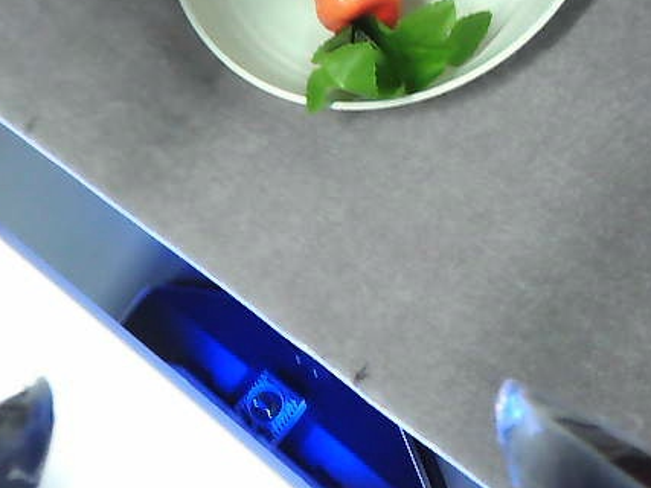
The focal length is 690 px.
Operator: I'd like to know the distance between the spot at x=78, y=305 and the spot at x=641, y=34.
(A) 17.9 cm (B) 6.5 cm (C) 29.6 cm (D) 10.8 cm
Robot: (C)
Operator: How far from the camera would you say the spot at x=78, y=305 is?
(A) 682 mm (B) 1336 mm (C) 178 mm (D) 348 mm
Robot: (D)
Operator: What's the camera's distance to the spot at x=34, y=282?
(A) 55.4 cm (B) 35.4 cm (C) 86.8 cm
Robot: (B)
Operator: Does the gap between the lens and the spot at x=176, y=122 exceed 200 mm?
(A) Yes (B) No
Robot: (A)
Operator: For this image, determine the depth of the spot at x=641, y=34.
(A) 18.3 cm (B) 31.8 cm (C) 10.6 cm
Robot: (B)
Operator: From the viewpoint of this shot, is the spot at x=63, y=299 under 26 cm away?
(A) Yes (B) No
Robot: (B)
